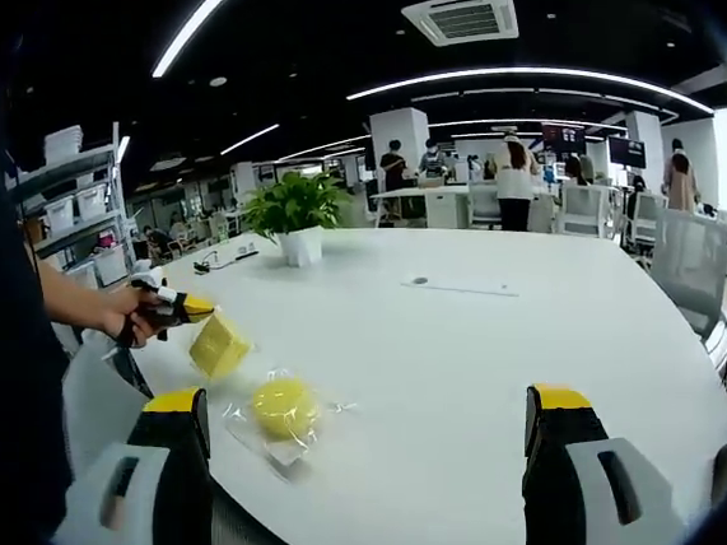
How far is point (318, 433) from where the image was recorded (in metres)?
0.277

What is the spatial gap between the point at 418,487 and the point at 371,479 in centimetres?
4.8

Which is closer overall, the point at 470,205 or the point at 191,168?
the point at 470,205

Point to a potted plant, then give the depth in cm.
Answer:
(292, 215), 79.7 cm

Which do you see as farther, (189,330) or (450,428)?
(189,330)

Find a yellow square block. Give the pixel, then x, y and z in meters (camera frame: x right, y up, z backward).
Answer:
(219,344), at (-0.204, -0.102, -0.333)

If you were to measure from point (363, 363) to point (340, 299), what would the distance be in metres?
0.249

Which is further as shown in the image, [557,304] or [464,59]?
[464,59]

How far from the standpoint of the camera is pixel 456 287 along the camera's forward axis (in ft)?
1.966

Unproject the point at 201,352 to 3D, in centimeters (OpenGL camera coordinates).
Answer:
(-24.2, -11.9, -33.7)

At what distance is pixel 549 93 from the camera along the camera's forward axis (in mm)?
3451

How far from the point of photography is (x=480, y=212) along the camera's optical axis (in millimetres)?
3021

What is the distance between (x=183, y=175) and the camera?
16.881ft

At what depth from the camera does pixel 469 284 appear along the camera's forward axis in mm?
605

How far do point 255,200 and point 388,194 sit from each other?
298.4 cm

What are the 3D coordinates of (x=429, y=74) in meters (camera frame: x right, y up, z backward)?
(0.966, 2.936, -3.095)

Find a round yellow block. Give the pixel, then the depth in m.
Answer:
(283, 405), 0.277 m

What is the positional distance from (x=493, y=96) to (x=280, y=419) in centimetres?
626.3

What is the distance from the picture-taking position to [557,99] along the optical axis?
368.3 cm

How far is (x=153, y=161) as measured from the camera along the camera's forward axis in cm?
424.5
